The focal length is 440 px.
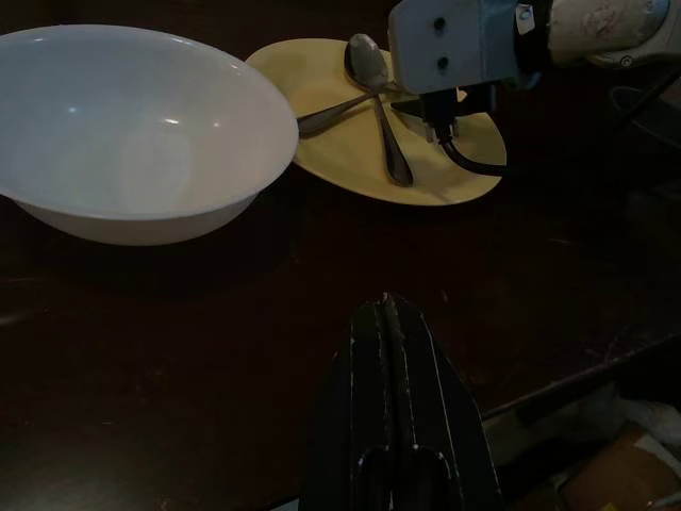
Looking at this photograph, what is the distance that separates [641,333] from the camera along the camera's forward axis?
0.875 feet

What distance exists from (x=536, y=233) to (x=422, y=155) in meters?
0.097

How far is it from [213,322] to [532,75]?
0.690ft

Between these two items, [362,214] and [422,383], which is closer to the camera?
[422,383]

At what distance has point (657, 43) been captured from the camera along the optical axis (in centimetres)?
21.1

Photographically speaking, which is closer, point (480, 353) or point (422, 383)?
point (422, 383)

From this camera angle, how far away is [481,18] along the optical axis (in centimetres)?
21.6

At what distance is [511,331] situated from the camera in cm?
24.2

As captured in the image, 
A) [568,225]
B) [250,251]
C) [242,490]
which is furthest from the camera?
[568,225]

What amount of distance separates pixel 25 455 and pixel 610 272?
33.1 cm

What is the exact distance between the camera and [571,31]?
216 millimetres

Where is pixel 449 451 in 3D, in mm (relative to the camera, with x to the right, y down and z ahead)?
(16, 29, 65)

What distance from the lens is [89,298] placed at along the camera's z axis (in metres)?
0.188

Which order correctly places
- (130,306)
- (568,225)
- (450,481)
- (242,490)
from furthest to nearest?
(568,225) > (130,306) > (242,490) > (450,481)

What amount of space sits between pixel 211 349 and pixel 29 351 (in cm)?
6.7

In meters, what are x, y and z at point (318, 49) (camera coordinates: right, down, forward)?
(-0.022, -0.173, 0.366)

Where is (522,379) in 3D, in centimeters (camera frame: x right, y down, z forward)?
(9.1, 6.4, 22.4)

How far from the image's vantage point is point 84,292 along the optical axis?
0.189 m

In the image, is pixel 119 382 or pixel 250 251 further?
pixel 250 251

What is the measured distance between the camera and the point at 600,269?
0.296m

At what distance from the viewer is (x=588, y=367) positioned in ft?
0.783

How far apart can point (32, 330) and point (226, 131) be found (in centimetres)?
13.7

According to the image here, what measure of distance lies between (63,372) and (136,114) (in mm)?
144
